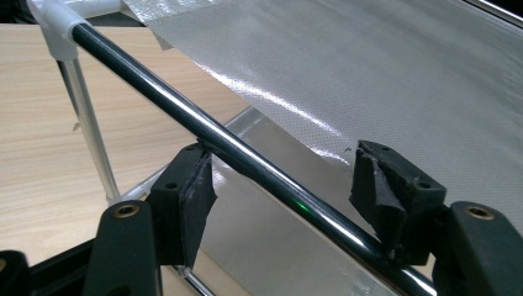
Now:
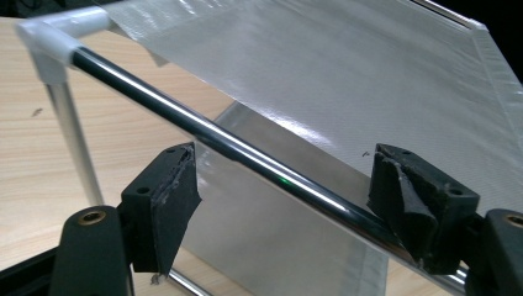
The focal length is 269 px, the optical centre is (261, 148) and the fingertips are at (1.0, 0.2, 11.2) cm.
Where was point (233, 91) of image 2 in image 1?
[357, 126]
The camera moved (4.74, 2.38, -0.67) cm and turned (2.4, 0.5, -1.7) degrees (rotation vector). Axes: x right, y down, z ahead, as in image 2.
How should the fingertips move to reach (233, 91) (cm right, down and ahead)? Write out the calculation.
Match in image 1: (357, 126)
Lens distortion: small
Corrected for the turn = (357, 126) rotated by (-2.4, -0.5, 1.7) degrees = (355, 140)
Shift in x = 355 - 233 = 122 px
Pixels from centre = 355 - 261 = 94 px
Depth = (focal length * move right - pixels from centre * move ahead) / shift = (269 * 4.74 - 94 * (-0.67)) / 122 = (1275.06 - (-62.98)) / 122 = 1338.04 / 122 = 11.0 cm
Right of the camera = (x - centre x) * depth / focal length = (233 - 261) * 11.0 / 269 = -1.1 cm
Down from the camera = (y - centre y) * depth / focal length = (91 - 148) * 11.0 / 269 = -2.3 cm
From the fingertips = (right, down, depth) - fingertips = (-1.1, -2.3, 11.0) - (1.0, 0.2, 11.2) = (-2.1, -2.5, -0.2) cm
Is that point where the fingertips would close? no
